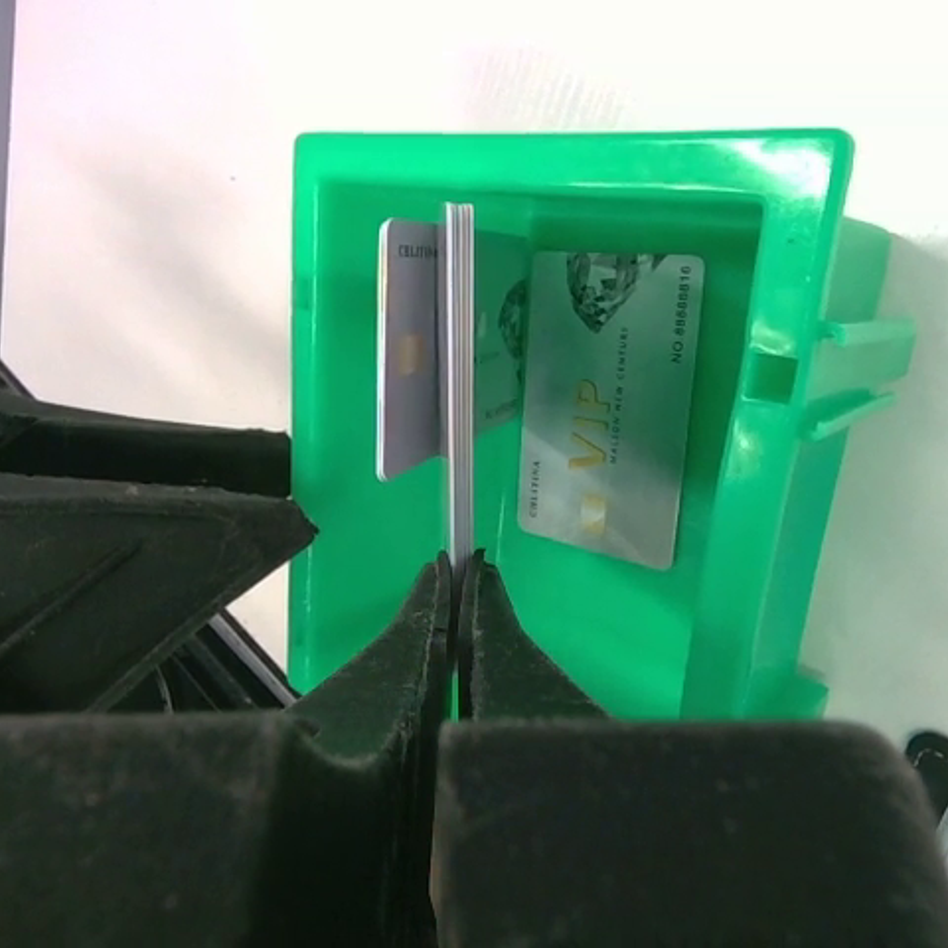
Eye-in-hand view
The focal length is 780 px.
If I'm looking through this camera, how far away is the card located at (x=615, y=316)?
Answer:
22 centimetres
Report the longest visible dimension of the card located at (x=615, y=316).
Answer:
9 centimetres
